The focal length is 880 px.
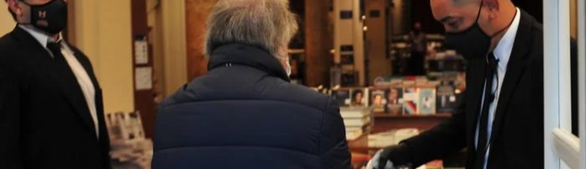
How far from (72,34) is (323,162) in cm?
508

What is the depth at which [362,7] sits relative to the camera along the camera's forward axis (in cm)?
1588

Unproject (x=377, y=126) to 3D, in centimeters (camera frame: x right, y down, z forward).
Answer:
(64, 32, 662)

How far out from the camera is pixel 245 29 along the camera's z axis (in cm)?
215

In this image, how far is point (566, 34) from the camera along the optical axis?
1441mm

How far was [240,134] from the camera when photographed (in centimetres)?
207

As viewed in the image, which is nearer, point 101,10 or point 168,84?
point 101,10

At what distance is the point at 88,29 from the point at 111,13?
1.50 ft

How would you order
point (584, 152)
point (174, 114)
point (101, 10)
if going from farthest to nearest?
point (101, 10) > point (174, 114) > point (584, 152)

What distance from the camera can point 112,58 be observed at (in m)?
7.33

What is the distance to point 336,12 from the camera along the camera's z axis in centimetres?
1526

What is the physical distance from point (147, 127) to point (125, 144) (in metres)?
4.43

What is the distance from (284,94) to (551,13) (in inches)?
30.2

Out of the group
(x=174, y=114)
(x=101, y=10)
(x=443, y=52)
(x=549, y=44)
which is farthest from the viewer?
(x=443, y=52)

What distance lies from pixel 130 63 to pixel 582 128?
7010 mm

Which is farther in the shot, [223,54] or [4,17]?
[4,17]

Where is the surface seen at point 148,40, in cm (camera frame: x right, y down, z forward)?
(-139, -42, 846)

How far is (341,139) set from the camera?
6.94 ft

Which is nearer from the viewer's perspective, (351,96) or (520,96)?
(520,96)

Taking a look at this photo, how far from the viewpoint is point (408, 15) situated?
2182 cm

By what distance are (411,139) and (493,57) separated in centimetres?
62

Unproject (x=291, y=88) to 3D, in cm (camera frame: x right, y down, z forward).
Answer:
(0, 1, 210)

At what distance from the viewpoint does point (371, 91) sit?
264 inches
